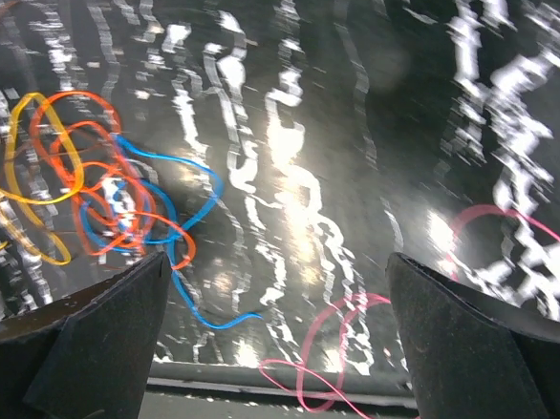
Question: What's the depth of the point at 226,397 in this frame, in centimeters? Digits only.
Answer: 37.7

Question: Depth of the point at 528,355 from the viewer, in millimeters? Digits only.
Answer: 64

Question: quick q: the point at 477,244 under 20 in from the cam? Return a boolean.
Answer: true

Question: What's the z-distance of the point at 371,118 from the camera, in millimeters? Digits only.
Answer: 237

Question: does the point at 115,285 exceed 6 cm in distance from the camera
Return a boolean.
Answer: true

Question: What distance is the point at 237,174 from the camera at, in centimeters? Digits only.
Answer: 28.4

